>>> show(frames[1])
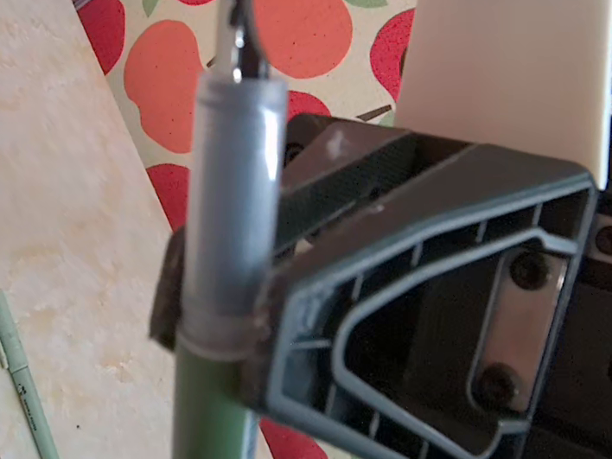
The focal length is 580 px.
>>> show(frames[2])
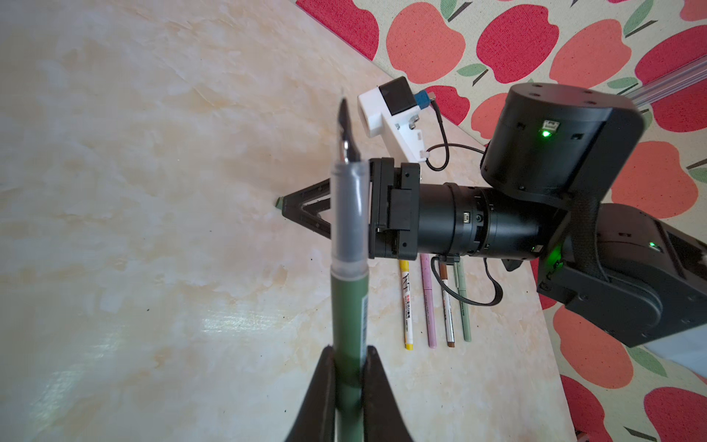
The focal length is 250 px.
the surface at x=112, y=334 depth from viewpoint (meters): 0.185
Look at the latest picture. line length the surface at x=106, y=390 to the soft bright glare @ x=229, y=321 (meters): 0.086
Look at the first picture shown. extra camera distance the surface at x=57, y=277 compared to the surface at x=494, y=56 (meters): 0.349
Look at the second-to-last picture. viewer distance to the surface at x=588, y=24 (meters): 0.129
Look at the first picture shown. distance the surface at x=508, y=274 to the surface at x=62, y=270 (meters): 0.461
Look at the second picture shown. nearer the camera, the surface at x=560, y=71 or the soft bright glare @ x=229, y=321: soft bright glare @ x=229, y=321
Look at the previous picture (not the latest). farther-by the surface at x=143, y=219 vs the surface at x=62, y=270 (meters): 0.197
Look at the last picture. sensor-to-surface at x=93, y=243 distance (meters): 0.194
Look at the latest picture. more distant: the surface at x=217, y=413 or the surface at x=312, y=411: surface at x=217, y=413
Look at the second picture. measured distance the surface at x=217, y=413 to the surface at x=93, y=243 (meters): 0.162
